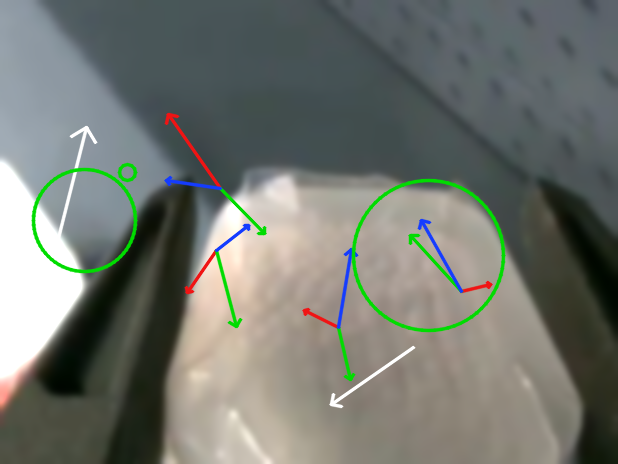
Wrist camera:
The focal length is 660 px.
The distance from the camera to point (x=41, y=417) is 79 millimeters.
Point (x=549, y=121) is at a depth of 338 millimeters.
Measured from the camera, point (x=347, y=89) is 404 millimeters away.
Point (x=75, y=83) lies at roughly 397 millimeters from the camera.
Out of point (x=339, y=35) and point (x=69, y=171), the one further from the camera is point (x=339, y=35).
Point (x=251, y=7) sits 443 millimeters from the camera.
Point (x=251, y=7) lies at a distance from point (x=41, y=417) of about 404 millimeters.
